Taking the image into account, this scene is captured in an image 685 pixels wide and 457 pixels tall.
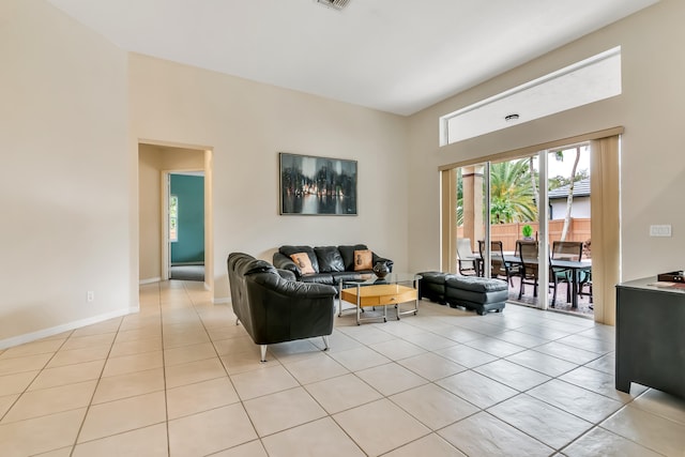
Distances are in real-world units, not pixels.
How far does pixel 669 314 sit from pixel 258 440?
110 inches

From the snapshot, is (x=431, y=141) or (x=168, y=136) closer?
(x=168, y=136)

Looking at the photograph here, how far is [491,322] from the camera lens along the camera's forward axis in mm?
4164

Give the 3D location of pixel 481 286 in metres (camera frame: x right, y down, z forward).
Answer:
(1.93, 0.80, 4.52)

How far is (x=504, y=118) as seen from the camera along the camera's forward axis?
5414 millimetres

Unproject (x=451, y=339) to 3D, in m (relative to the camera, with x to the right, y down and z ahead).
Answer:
(1.17, 1.20, 3.51)

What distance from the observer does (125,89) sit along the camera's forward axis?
14.9 feet

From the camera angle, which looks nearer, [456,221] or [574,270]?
[574,270]

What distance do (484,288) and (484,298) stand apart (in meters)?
0.13

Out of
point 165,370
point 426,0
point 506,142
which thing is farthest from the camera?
point 506,142

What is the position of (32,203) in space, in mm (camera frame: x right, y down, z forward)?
(-3346, -266, 3506)

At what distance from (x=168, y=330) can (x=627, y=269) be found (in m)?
5.51

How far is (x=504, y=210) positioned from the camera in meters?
6.77

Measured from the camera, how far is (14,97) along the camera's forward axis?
3.38 meters

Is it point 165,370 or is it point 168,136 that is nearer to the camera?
point 165,370

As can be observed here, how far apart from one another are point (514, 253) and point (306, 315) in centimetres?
454

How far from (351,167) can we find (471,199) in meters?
2.41

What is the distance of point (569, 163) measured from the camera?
4703 mm

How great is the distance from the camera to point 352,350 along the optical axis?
3219 mm

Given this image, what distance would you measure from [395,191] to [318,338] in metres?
4.28

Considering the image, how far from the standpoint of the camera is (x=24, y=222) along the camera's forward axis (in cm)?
344

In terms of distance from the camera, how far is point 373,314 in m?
4.61

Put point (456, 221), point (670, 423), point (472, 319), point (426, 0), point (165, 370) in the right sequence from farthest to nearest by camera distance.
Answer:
point (456, 221) → point (472, 319) → point (426, 0) → point (165, 370) → point (670, 423)
